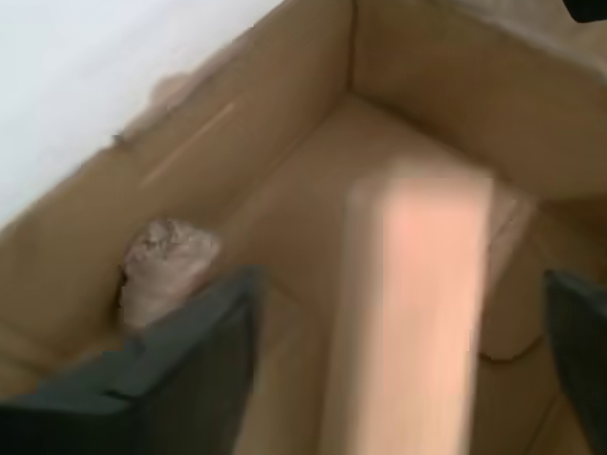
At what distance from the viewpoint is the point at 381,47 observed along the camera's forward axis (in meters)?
0.282

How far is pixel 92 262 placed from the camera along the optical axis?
0.228 meters

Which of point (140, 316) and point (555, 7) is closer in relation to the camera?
point (555, 7)

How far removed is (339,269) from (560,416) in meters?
0.128

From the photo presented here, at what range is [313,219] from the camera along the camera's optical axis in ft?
0.975

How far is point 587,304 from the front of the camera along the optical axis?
8.3 centimetres

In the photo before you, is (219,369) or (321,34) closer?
(219,369)

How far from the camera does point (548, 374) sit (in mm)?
254

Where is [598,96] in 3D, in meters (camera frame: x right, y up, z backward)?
(0.124, 0.055, -0.210)

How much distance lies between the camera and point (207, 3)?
37.8cm

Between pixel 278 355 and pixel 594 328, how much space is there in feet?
0.660

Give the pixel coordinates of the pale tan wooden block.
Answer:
(401,349)

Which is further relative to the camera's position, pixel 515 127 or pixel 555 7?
pixel 515 127

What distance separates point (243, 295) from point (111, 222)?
0.144 metres

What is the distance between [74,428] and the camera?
48 mm

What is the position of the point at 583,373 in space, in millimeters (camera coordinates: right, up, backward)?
(45, -24, -83)

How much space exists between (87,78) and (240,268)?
0.565 feet

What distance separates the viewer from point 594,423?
0.080 metres
